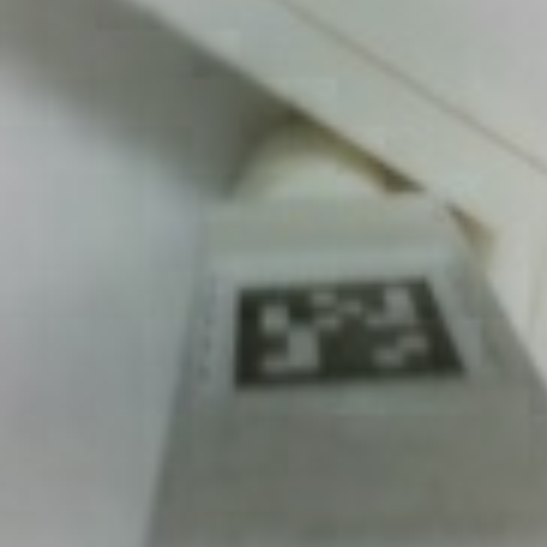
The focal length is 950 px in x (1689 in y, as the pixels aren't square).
In terms of distance to the camera, between the point at <537, 261> and the point at <141, 525> the larger belongs to the point at <141, 525>.
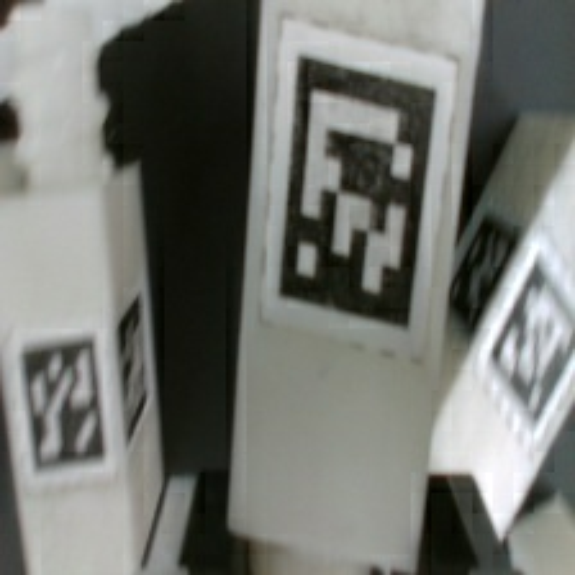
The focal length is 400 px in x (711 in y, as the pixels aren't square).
In terms of distance to the camera, between the point at <21, 245> and the point at <209, 365> the larger belongs to the point at <209, 365>.
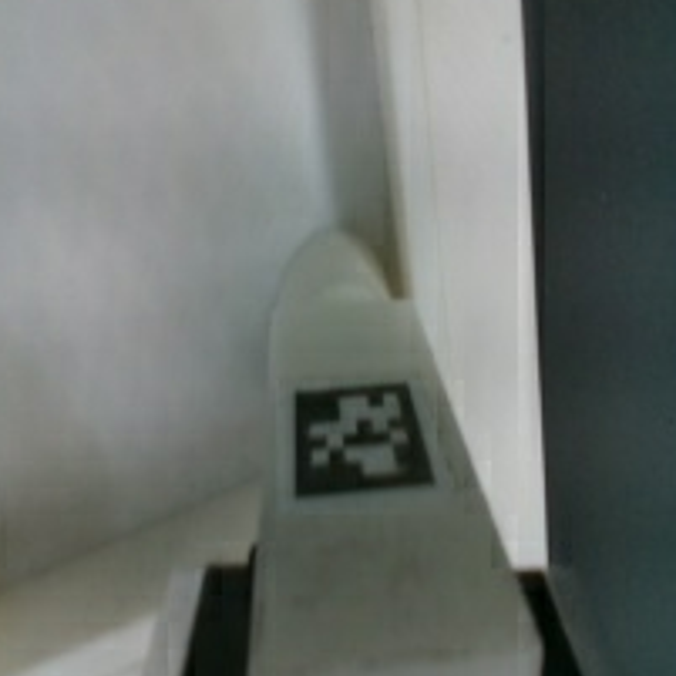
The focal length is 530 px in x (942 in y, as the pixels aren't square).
In terms of distance to the camera, between the point at <411, 173> and the point at <378, 203> the larger belongs to the point at <378, 203>.
